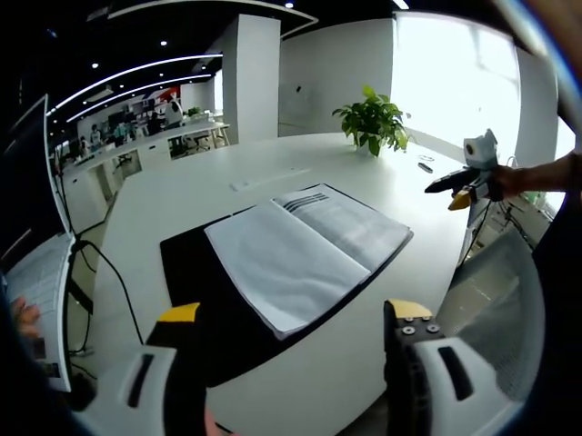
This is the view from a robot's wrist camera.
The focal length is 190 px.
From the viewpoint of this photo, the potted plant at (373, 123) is 78.1 cm away.
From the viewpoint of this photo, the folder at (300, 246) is 35.1 cm away.
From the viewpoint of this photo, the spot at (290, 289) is 27.8 cm away.
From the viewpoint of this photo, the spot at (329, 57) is 223.8 cm away.
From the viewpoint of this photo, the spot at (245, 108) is 248.8 cm away.
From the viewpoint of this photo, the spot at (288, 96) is 312.8 cm away.
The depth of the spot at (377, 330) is 21.8 cm.
